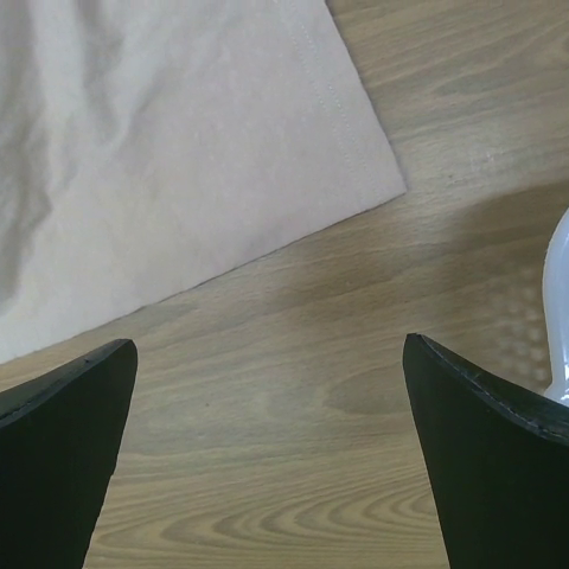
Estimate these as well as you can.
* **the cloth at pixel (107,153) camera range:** 255 mm
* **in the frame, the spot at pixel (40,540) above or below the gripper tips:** Below
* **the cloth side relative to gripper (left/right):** Left
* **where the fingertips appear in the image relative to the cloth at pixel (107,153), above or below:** Below
